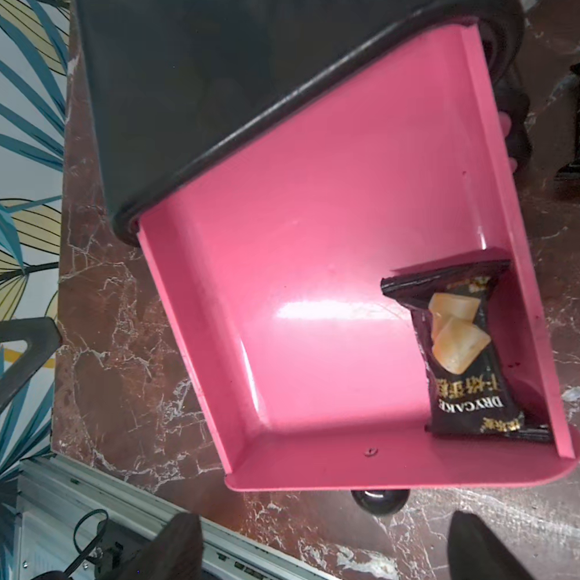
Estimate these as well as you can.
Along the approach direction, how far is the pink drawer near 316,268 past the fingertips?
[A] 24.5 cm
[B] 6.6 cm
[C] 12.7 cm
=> C
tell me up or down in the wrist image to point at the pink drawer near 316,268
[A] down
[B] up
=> B
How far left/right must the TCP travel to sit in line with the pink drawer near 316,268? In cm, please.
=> 0.4 cm left
